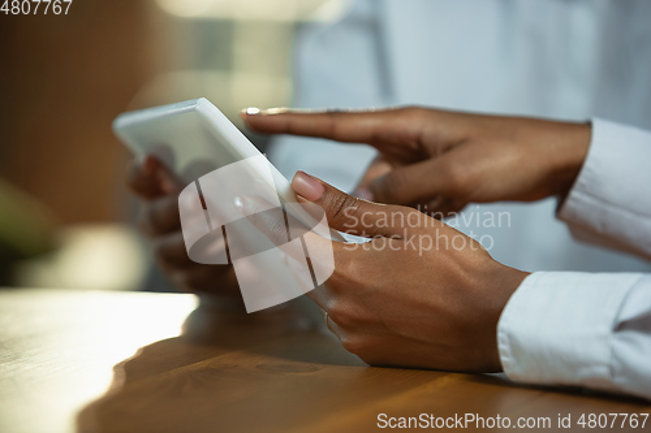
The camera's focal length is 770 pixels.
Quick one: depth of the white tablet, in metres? In camera coordinates, the white tablet has a depth of 0.418 m.
